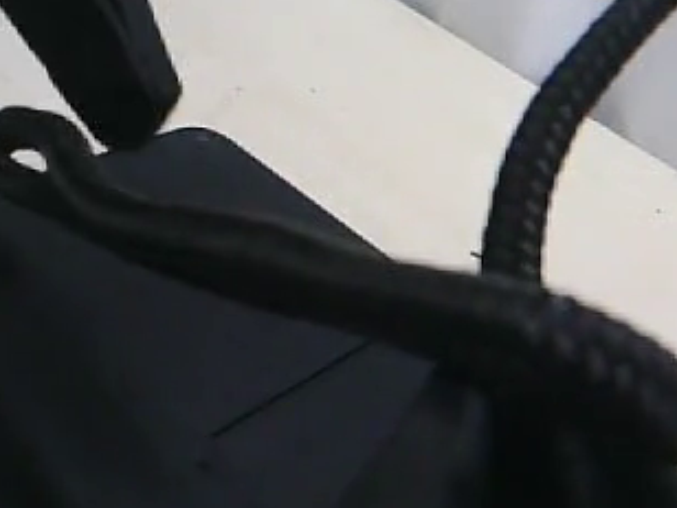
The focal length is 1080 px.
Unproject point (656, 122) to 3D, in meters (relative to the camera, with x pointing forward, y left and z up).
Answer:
(0.521, -0.157, 0.065)

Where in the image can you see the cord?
(425,291)

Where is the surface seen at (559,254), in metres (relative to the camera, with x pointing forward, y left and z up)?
(0.430, -0.089, 0.000)

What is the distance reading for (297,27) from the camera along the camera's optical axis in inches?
21.93

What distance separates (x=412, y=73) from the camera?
0.542 meters

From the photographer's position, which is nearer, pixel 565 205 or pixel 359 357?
pixel 359 357

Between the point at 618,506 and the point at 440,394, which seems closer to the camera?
the point at 618,506

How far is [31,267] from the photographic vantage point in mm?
261

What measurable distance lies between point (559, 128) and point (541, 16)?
0.458 m

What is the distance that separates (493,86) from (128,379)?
352 mm

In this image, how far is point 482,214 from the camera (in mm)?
444

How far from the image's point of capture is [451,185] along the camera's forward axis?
0.460 meters

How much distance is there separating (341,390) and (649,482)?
0.164 metres

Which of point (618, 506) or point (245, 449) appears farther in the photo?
point (245, 449)

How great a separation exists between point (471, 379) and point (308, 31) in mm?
470

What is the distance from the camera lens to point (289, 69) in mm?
519

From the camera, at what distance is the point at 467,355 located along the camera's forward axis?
10.0 cm

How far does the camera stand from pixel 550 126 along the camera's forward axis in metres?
0.115
